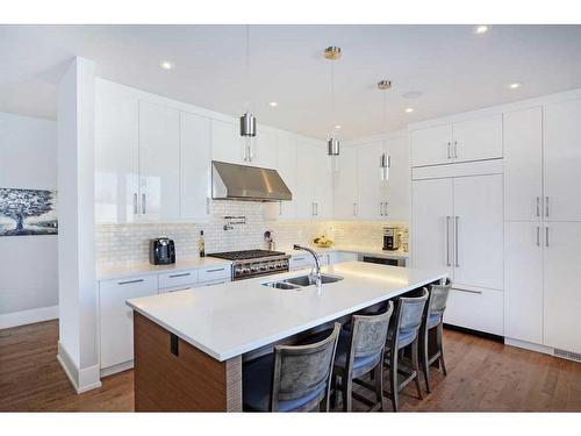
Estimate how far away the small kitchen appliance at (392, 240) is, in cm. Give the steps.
Edge pixels: (391, 226), (391, 250)
Actual size ~ 36.4 cm
Size in the image = 250 - 226 = 24 px
Focal length ~ 320 px
Depth = focal length * actual size / size in the image = 320 * 36.4 / 24 = 485.3 cm
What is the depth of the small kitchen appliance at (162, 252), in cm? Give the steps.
Edge pixels: (162, 237), (162, 265)
Actual size ~ 30.2 cm
Size in the image = 265 - 237 = 28 px
Depth = focal length * actual size / size in the image = 320 * 30.2 / 28 = 345.1 cm
